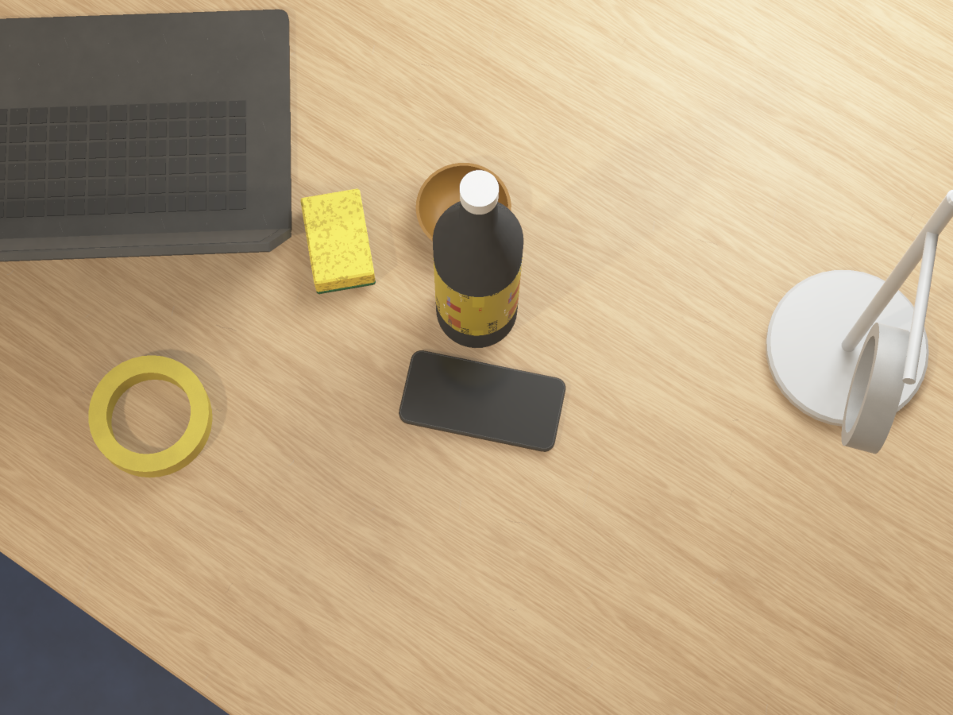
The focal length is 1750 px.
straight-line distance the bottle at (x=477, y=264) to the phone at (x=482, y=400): 21 cm.
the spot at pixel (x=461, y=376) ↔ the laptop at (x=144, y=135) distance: 38 cm.
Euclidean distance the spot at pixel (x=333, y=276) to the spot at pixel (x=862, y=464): 51 cm.
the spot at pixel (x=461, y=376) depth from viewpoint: 161 cm.
